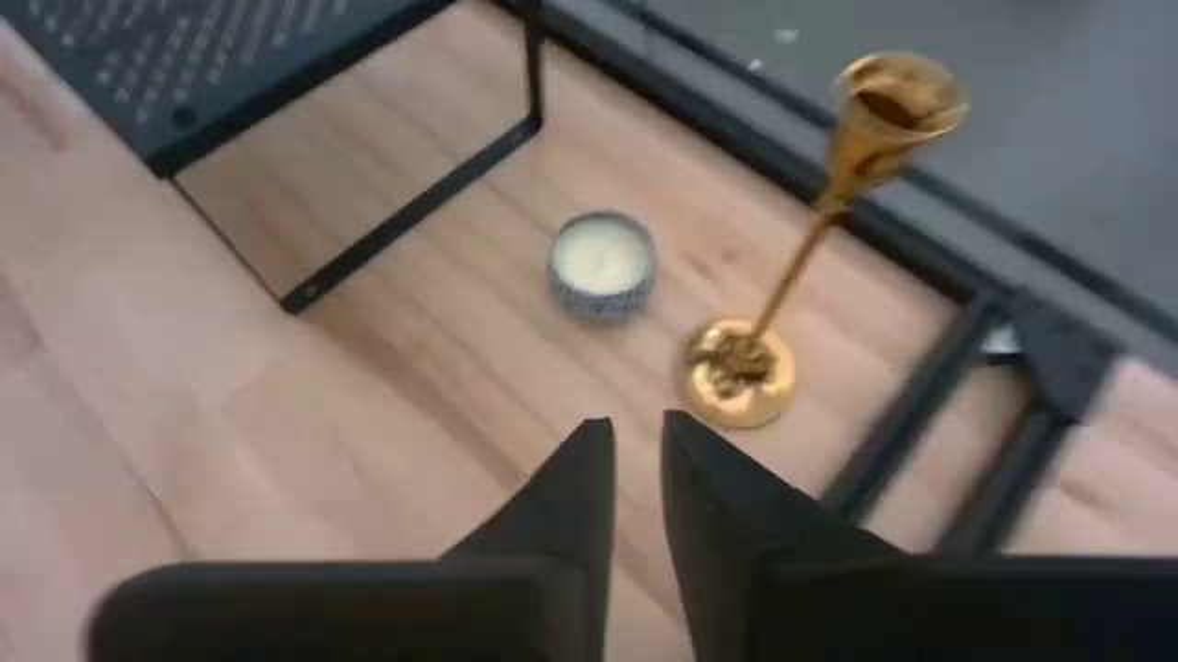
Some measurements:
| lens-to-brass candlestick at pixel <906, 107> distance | 17.1 cm. |
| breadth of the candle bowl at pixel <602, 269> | 6.0 cm. |
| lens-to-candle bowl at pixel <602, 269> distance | 33.6 cm. |
